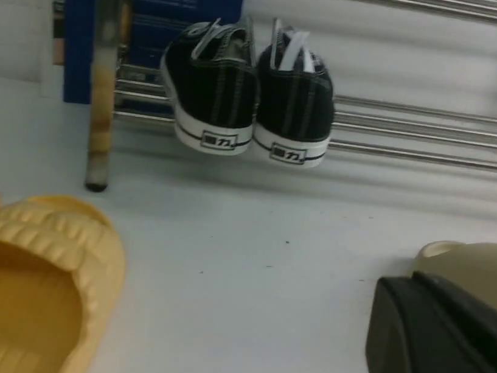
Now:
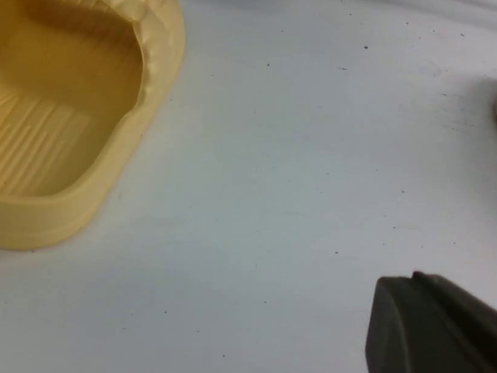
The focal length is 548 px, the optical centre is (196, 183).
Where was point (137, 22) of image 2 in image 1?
[76, 270]
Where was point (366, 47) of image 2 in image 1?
[287, 241]
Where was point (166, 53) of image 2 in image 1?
[106, 285]
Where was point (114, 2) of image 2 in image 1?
[54, 256]
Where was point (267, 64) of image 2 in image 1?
[201, 271]
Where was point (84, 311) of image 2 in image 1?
out of view
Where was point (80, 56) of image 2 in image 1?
[29, 294]
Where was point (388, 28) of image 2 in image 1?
[305, 220]
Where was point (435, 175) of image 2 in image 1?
[360, 365]
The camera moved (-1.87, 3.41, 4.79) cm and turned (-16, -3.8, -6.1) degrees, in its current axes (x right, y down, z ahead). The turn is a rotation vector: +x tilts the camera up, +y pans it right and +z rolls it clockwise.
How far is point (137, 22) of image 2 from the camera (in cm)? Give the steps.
In image 1: (76, 270)
Lens distortion: small
With the camera's turn undone = (76, 270) rotated by (16, 3.8, 6.1) degrees = (114, 105)
Shift in y = 105 - 22 = 83 px
Pixels from centre = 105 - 183 = -78 px
Depth = (focal length * move down - pixels from centre * move ahead) / shift = (548 * 3.41 - (-78) * 4.79) / 83 = (1868.68 - (-373.62)) / 83 = 2242.3 / 83 = 27.0 cm
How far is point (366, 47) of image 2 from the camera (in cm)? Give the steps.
In image 1: (287, 241)
Lens distortion: small
With the camera's turn undone = (287, 241) rotated by (16, 3.8, 6.1) degrees = (327, 98)
Shift in y = 98 - 47 = 51 px
Pixels from centre = 98 - 183 = -85 px
Depth = (focal length * move down - pixels from centre * move ahead) / shift = (548 * 3.41 - (-85) * 4.79) / 51 = (1868.68 - (-407.15)) / 51 = 2275.83 / 51 = 44.6 cm
